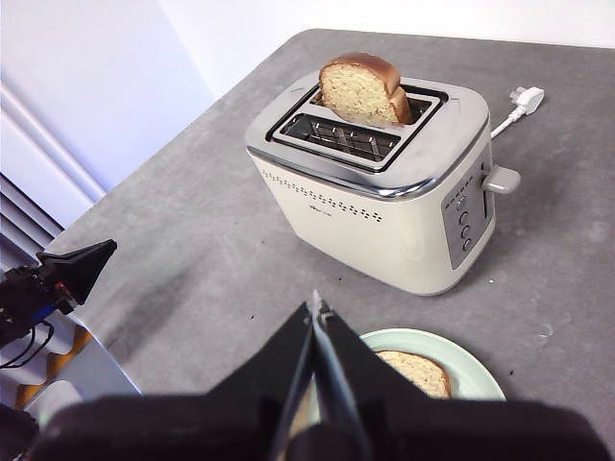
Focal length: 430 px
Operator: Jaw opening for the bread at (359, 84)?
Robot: Approximately 2.6 inches.
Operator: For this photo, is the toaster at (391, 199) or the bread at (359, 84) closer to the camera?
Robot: Pretty sure it's the toaster.
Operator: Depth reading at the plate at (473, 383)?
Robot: Its depth is about 16.2 inches.
